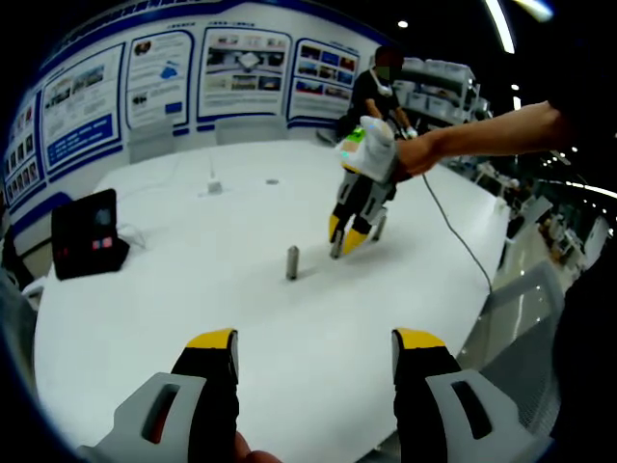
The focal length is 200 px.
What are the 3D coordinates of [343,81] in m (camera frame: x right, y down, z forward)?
(0.416, -2.020, 2.093)

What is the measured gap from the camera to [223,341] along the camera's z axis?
82mm

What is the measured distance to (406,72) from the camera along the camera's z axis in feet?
6.081

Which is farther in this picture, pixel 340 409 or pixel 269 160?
pixel 269 160

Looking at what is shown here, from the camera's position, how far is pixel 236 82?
5.002 ft

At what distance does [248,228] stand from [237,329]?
212mm

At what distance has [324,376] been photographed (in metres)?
0.189

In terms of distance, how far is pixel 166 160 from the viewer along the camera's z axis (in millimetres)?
704

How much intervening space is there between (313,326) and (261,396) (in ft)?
0.367

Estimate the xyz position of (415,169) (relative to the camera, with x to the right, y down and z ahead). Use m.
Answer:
(0.156, -0.101, 0.267)

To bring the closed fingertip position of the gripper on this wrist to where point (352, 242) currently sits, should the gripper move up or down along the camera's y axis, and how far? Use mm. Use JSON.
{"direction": "up", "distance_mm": 49}

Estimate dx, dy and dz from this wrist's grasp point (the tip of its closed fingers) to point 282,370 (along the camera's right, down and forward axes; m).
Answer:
(-0.035, 0.090, 0.074)

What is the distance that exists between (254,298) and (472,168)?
152.01 inches

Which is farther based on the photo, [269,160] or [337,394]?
[269,160]

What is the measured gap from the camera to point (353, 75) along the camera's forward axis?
6.853 feet

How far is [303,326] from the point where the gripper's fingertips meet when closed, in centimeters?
13.7

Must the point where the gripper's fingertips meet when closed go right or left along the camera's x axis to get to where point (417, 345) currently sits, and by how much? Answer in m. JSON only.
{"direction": "right", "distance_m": 0.049}

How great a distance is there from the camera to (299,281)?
30.0cm

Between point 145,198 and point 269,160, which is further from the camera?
point 269,160

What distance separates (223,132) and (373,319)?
42.51 inches

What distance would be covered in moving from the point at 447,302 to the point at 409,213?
0.312 metres

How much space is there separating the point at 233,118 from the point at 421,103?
7.655ft

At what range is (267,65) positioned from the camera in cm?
154.6

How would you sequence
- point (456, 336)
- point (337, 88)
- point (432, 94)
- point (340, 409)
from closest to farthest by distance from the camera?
1. point (340, 409)
2. point (456, 336)
3. point (337, 88)
4. point (432, 94)

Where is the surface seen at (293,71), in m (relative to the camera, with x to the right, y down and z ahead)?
(-0.202, -1.827, 1.731)

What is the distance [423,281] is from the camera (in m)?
0.328

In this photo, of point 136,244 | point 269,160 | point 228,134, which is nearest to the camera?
point 136,244
